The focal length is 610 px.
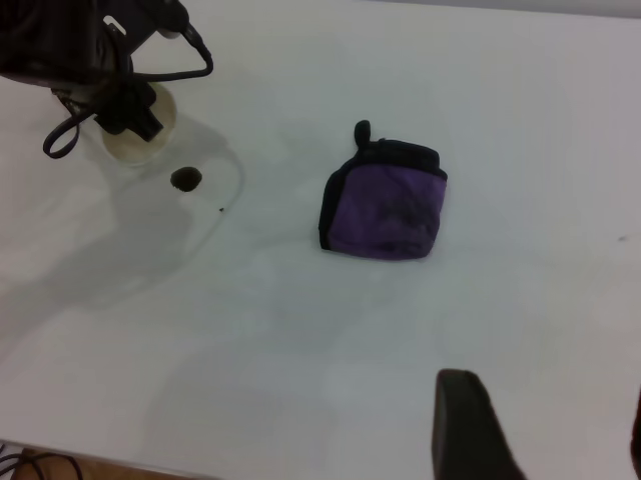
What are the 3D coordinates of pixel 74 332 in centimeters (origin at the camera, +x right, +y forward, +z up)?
(-20.6, 52.6, -7.5)

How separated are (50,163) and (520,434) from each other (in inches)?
20.15

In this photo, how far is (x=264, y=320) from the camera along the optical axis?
20.54 inches

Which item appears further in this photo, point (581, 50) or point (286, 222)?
point (581, 50)

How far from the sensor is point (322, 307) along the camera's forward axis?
1.724ft

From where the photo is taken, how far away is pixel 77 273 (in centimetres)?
55.8

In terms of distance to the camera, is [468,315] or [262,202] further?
[262,202]

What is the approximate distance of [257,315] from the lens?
0.52 metres

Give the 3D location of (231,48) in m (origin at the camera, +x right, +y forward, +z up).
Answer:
(-0.097, 0.715, 0.230)

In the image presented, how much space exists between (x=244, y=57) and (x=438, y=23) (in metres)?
0.23

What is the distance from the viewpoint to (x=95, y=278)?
0.55m

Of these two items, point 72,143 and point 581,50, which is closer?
point 72,143

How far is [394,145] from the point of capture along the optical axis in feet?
1.95

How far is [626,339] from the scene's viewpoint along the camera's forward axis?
49.7cm

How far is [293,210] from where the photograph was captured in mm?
584

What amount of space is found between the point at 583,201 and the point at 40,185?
0.53 m

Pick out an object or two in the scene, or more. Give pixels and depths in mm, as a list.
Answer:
- rag (386,204): 561 mm

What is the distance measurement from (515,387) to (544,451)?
0.05 metres
